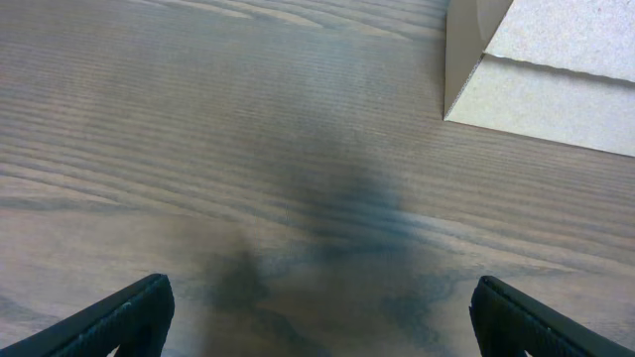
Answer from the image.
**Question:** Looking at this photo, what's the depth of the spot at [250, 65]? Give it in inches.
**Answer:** 10 inches

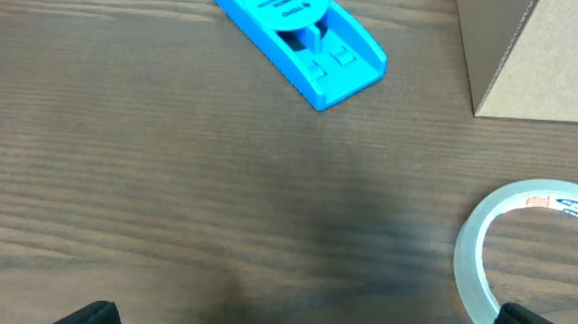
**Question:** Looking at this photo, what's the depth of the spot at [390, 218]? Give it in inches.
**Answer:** 8 inches

